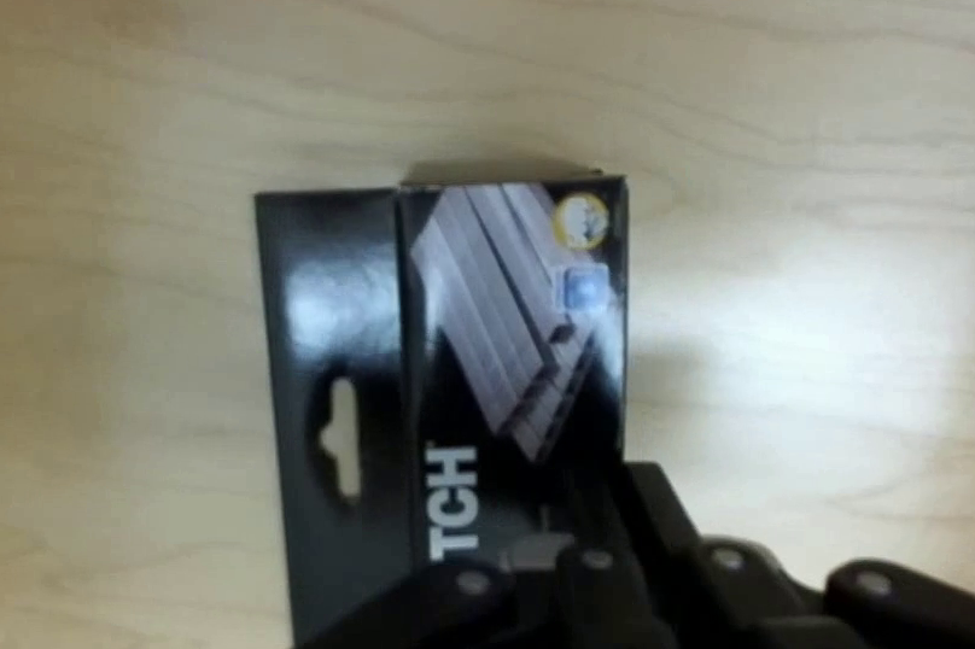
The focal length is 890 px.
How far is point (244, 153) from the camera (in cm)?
18.0
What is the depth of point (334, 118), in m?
0.18
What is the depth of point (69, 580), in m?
0.21
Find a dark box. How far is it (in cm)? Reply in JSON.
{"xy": [442, 286], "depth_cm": 15.3}
